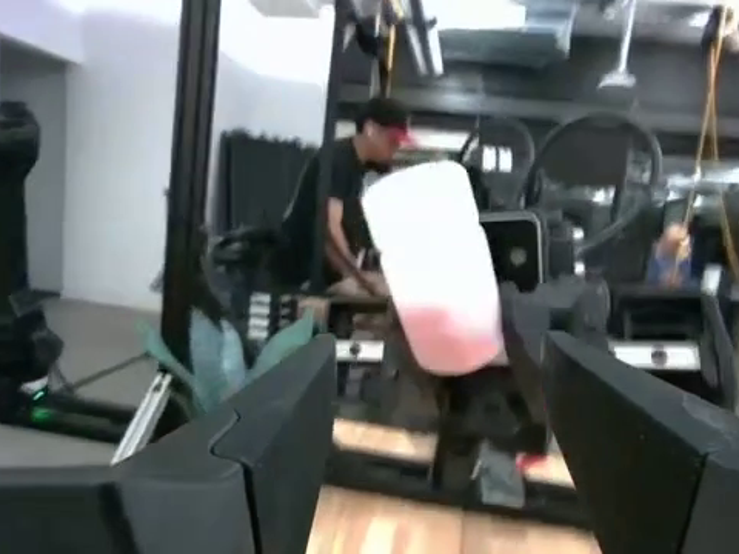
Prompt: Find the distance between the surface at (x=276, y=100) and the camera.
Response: 379.6 centimeters.

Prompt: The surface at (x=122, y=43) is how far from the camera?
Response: 391.8 centimeters.

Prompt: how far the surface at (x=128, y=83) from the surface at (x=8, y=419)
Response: 389.7 centimeters.

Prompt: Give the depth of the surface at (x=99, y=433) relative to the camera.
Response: 67.9 centimeters.

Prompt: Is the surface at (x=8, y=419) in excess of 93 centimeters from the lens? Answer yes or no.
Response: No.

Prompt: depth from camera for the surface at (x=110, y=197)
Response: 400.5 centimeters.

